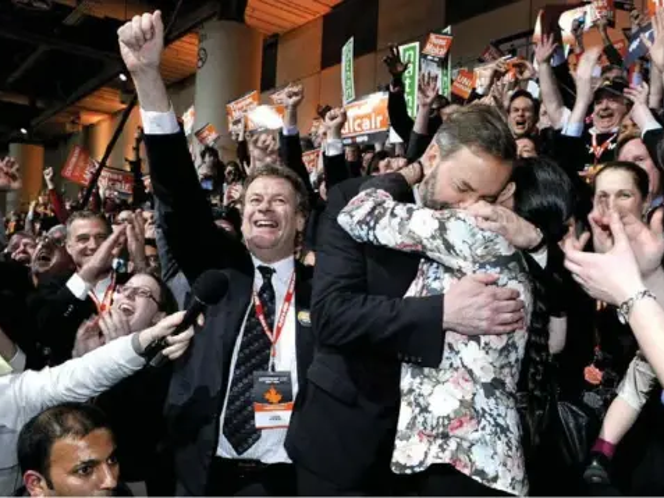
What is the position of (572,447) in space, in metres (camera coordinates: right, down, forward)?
(0.66, 0.54, 2.00)

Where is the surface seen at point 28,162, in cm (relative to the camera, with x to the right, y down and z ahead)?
(-864, -248, 2135)

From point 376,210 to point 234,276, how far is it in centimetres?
90

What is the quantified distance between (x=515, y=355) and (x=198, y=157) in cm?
721

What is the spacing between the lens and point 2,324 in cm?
307

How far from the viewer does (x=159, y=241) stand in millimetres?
2916

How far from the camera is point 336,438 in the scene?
1.74 metres

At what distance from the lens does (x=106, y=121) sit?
20793mm

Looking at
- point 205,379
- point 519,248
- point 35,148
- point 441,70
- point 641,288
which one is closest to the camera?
point 641,288

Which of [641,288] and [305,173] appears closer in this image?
[641,288]

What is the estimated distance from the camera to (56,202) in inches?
279

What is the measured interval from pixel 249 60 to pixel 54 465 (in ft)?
33.5

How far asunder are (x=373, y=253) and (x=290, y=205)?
2.77ft

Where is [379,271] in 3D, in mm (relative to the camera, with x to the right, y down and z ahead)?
(115, 56, 1791)

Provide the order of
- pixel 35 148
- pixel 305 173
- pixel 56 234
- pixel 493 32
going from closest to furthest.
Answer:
1. pixel 305 173
2. pixel 56 234
3. pixel 493 32
4. pixel 35 148

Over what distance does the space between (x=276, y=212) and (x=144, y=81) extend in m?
0.61

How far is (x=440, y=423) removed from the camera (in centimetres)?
156

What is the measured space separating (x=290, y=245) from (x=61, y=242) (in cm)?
286

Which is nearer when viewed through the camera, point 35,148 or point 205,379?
point 205,379

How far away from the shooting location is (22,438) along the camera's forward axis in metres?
2.32

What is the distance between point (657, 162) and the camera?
2917 millimetres

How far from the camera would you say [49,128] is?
2282 centimetres
